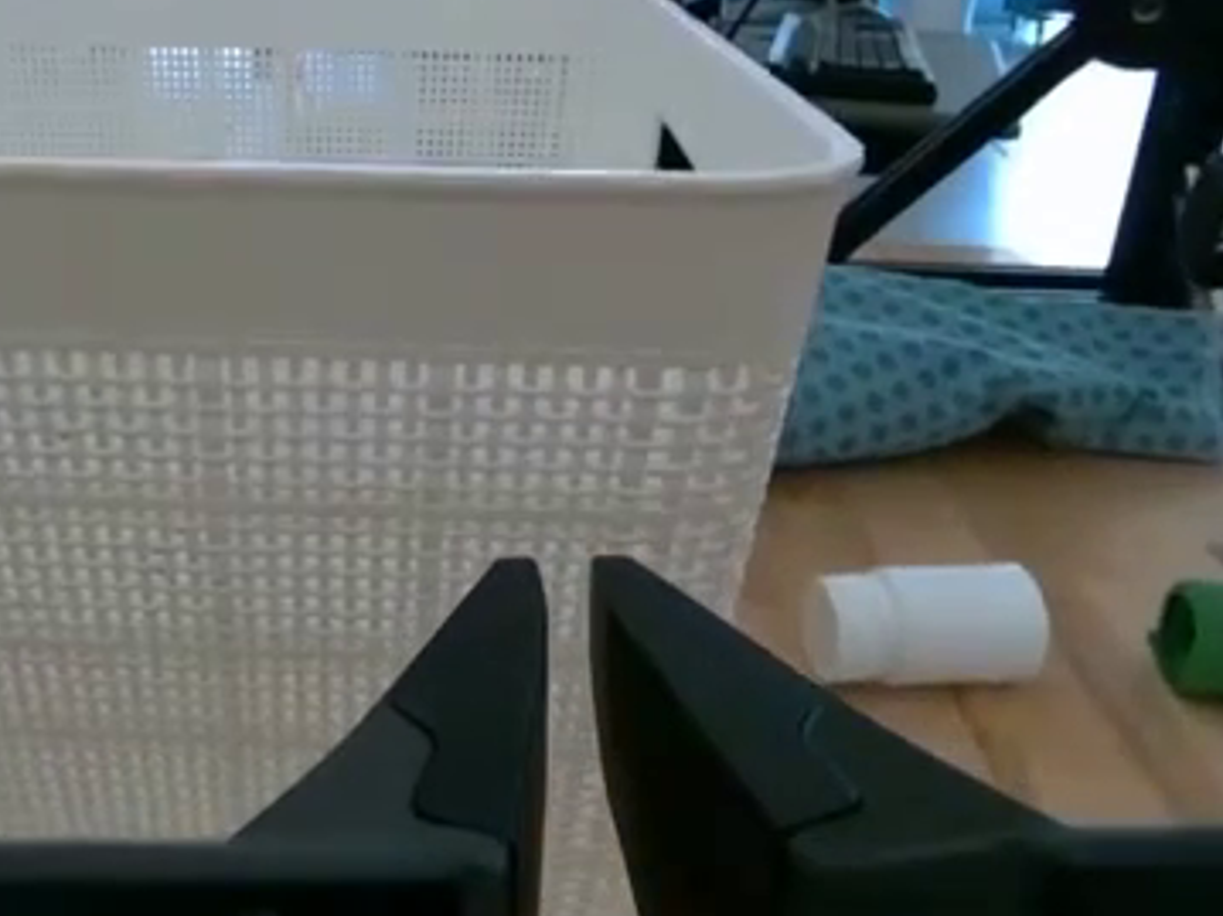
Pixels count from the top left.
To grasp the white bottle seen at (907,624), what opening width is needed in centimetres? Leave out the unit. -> 3.8
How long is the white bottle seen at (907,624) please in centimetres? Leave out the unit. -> 7.7
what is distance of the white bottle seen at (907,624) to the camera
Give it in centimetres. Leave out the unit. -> 35.9
